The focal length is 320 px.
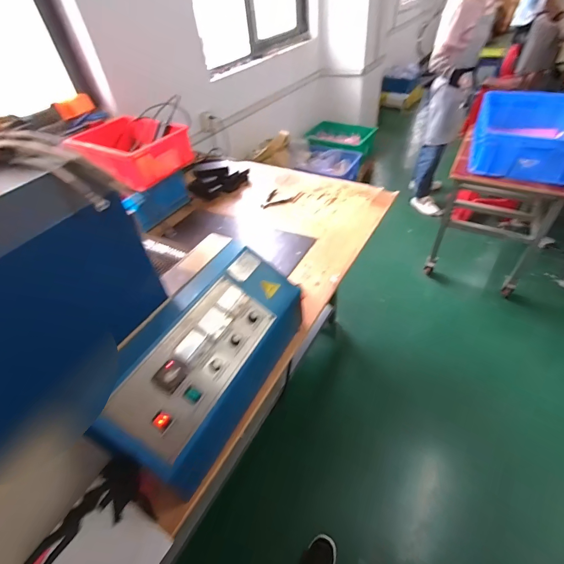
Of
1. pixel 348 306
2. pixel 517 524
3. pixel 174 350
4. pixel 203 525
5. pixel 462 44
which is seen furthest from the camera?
pixel 348 306

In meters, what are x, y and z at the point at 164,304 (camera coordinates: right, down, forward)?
(-0.250, 0.047, 0.689)

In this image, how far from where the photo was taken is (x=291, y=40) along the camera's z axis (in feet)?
7.600

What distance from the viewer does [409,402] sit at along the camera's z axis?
7.079ft

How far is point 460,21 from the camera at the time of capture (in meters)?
1.720

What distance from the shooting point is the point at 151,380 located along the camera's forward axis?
587 mm

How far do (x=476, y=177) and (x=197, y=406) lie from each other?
1.577 metres

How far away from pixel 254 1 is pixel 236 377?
225.8 centimetres

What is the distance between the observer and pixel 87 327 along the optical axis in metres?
0.553

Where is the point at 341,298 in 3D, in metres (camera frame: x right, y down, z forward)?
(0.488, 0.136, 2.651)

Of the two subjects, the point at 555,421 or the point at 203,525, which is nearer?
the point at 203,525

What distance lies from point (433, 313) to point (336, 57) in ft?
6.575

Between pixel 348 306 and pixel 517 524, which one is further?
pixel 348 306

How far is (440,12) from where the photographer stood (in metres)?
1.739

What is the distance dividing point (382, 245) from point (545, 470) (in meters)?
1.611

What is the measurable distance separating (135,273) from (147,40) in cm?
137.2

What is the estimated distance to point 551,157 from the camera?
1.277 m

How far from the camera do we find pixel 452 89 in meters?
1.842

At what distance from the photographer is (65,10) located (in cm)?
115.5

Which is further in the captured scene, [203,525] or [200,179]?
[200,179]

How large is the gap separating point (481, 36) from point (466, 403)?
2.108 metres

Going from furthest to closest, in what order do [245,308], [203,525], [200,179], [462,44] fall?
[462,44]
[200,179]
[203,525]
[245,308]

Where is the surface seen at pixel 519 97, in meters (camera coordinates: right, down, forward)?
(1.170, -0.910, 1.600)
